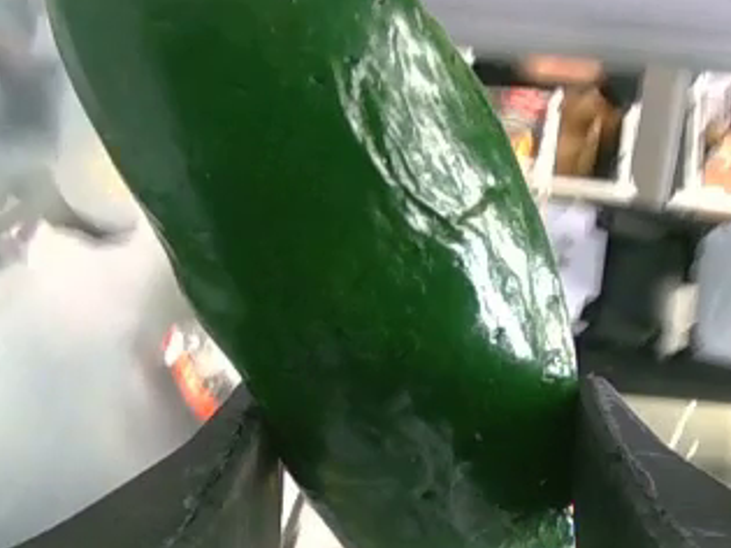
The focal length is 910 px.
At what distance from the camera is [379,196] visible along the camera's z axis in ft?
0.346

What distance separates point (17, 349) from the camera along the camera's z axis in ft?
1.713

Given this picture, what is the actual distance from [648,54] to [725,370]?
1.128 feet

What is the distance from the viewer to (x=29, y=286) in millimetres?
521

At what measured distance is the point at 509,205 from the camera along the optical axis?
0.117 meters

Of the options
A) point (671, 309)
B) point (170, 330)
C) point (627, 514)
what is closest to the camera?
point (627, 514)

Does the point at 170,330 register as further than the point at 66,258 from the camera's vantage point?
Yes

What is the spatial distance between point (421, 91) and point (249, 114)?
2.0cm

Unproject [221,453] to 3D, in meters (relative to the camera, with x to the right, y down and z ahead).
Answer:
(-0.017, 0.021, 0.107)

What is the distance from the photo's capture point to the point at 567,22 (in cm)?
71.0

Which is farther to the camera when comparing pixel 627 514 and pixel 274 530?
pixel 274 530

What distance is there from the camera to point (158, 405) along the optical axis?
695mm

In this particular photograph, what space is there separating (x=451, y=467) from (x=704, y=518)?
47mm

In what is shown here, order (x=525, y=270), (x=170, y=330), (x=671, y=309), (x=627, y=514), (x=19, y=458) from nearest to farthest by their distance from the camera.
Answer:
(x=627, y=514) < (x=525, y=270) < (x=671, y=309) < (x=19, y=458) < (x=170, y=330)

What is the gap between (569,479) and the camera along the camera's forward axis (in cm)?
13.6

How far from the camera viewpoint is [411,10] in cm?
10.6

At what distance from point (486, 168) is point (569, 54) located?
2.091ft

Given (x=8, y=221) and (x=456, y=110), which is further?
(x=8, y=221)

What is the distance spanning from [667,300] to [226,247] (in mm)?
374

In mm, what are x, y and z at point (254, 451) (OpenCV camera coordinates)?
(-14, 22, 112)

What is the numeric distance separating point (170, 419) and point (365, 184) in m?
0.641

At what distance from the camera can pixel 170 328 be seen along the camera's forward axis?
696mm

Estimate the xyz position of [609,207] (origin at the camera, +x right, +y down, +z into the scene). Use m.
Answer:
(0.125, -0.035, 0.456)
